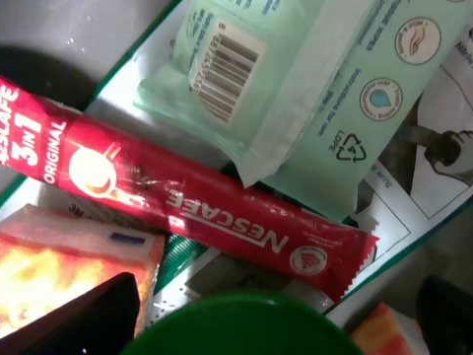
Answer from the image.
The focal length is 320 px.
<question>Horizontally in the image, is the green wipes pack at 293,89 on the left or the right of the red nescafe sachet at 183,201?</question>
<answer>right</answer>
<question>Is the green wipes pack at 293,89 located up or down from the red nescafe sachet at 183,201, as seen in the picture?</question>
<answer>up</answer>
